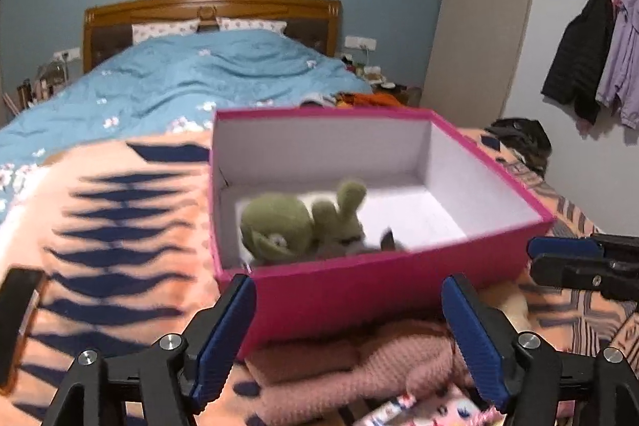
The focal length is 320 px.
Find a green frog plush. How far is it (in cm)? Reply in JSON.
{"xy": [292, 227], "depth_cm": 26.9}
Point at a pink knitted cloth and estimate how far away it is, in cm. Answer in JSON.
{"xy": [364, 373], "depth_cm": 18.6}
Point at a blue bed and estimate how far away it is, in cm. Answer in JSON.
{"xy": [184, 82], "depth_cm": 103.0}
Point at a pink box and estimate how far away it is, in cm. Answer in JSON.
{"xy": [379, 291], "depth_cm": 20.3}
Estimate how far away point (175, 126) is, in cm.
67.5
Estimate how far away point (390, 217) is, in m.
0.386
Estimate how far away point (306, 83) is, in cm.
126.6
